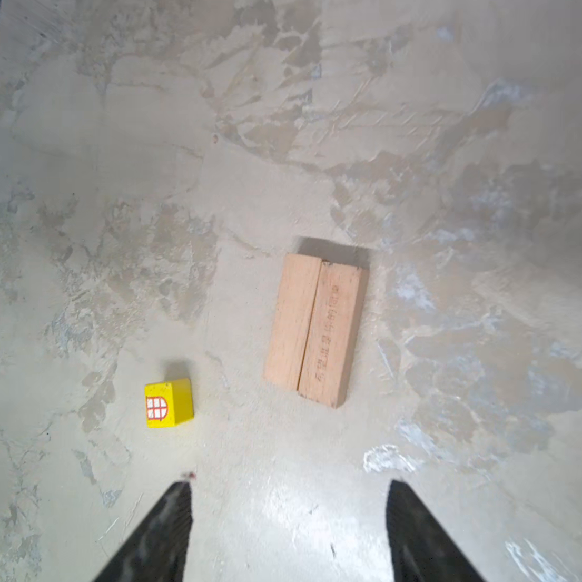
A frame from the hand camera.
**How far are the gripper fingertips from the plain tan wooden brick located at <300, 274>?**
roughly 137mm

